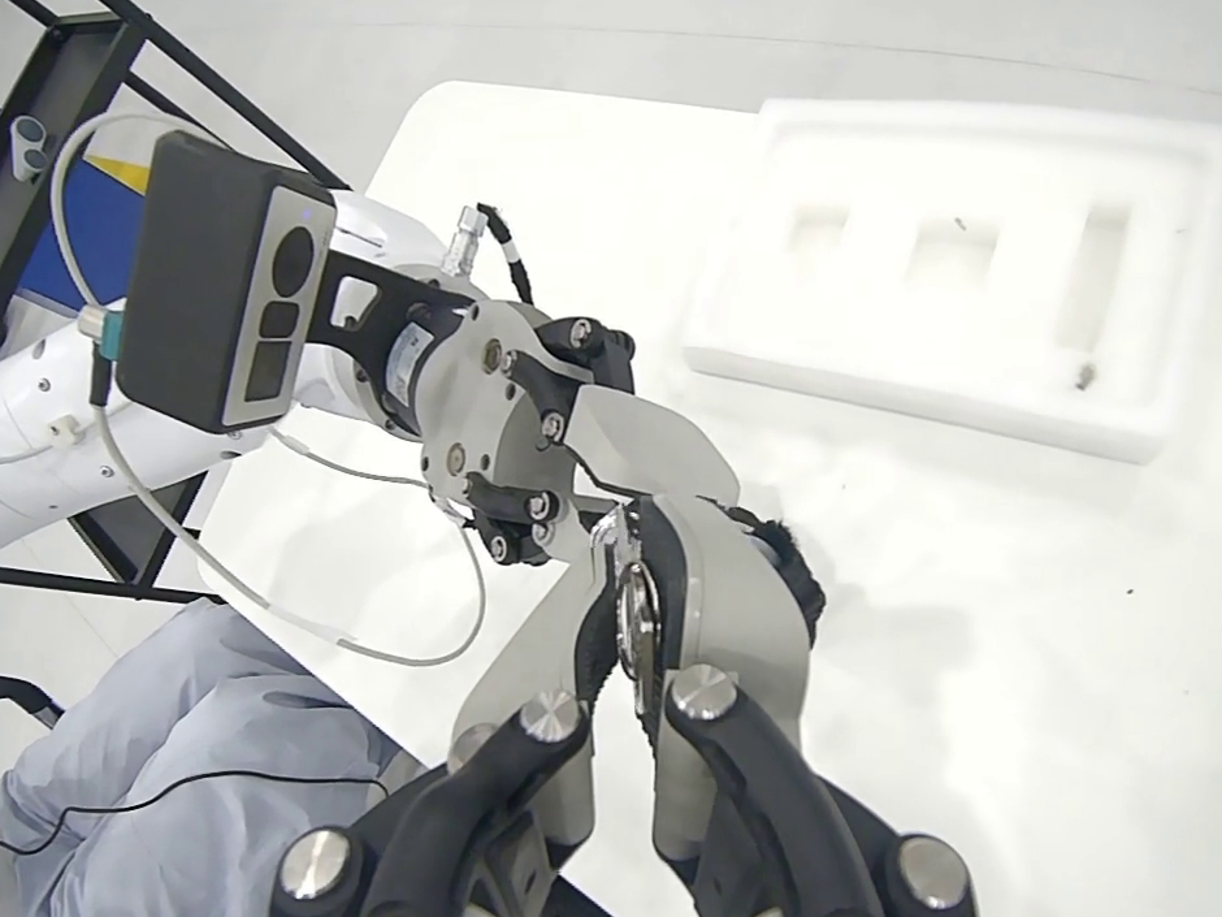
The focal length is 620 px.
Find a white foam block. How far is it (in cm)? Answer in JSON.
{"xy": [1009, 269], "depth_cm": 38.1}
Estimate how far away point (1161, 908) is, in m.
0.32
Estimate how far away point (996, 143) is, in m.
0.39
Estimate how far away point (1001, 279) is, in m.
0.38
